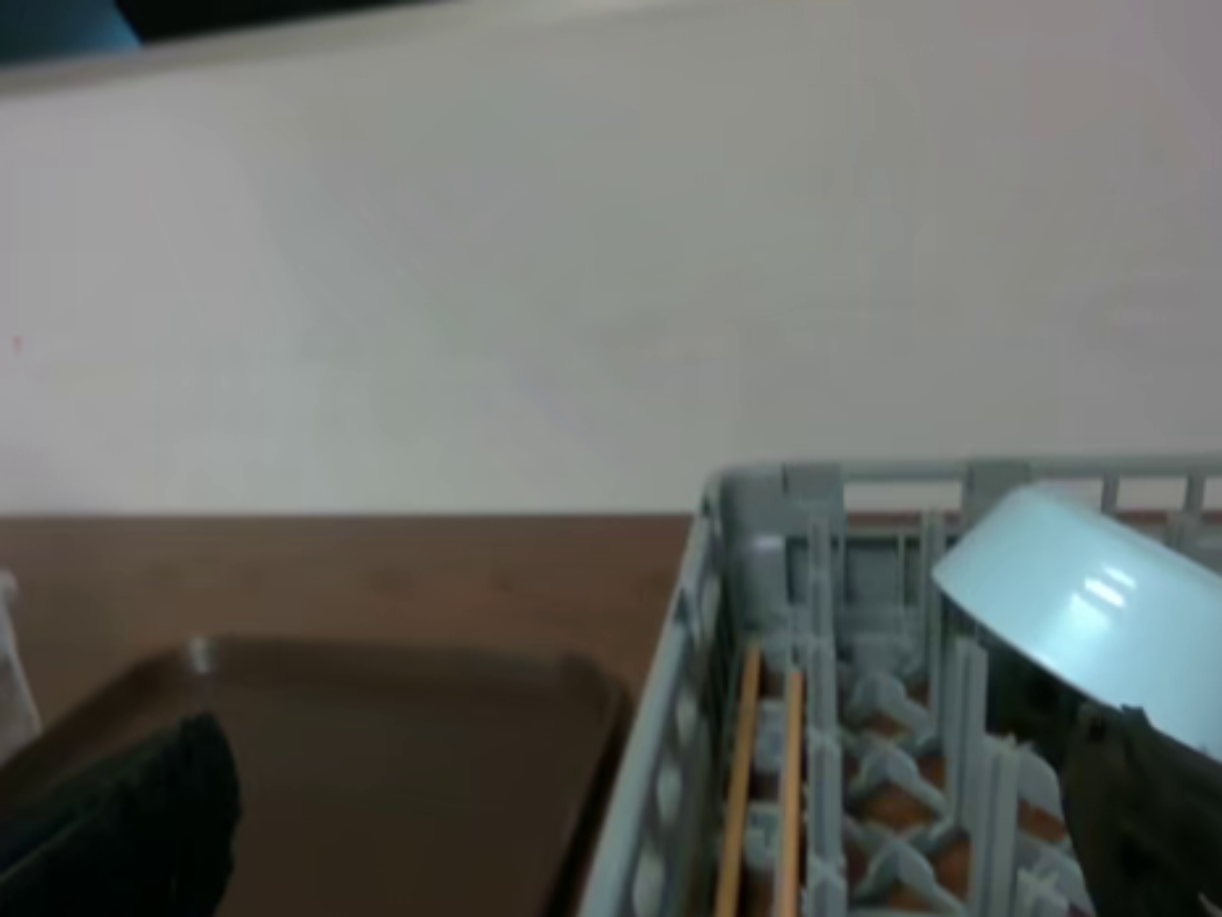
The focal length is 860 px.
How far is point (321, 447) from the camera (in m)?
0.709
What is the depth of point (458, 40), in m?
0.571
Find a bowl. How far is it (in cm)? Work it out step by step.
Location: (1120, 616)
Edges: (1083, 694), (1158, 544)
Size in pixels = √((1158 - 1083)² + (694 - 544)²) = 168 px
Actual size ≈ 5.3 cm
Depth = focal length × actual size / size in pixels = 860 × 5.3 / 168 = 27.1 cm
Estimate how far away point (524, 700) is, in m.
0.451
